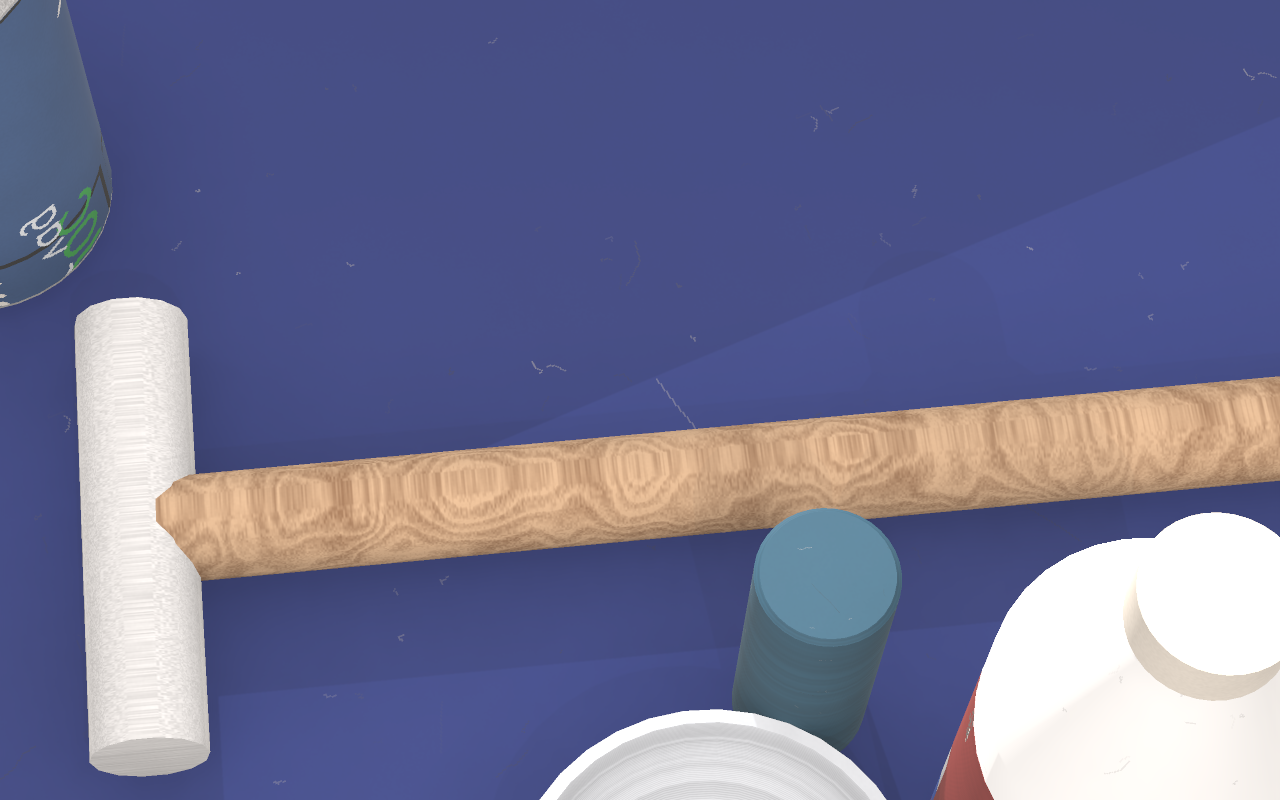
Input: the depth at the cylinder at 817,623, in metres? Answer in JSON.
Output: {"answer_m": 0.609}
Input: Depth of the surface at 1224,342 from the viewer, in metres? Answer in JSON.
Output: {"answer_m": 0.730}
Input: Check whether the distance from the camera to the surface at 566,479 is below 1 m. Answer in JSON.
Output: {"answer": true}
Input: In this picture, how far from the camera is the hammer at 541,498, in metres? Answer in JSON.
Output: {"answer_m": 0.680}
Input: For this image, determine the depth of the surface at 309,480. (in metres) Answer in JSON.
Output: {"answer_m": 0.680}
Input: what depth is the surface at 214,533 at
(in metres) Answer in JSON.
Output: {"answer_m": 0.675}
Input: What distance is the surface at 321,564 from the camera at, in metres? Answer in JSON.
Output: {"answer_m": 0.683}
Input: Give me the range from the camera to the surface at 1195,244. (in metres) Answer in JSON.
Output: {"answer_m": 0.742}
